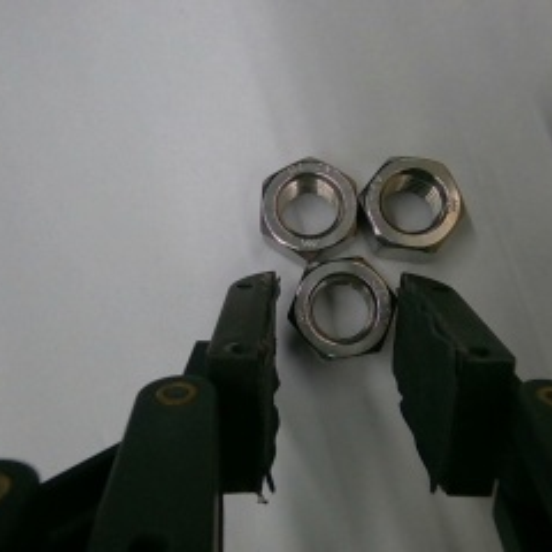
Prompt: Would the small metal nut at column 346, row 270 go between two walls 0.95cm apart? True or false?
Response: False.

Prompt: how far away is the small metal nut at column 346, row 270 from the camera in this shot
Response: I'd say 0.112m.

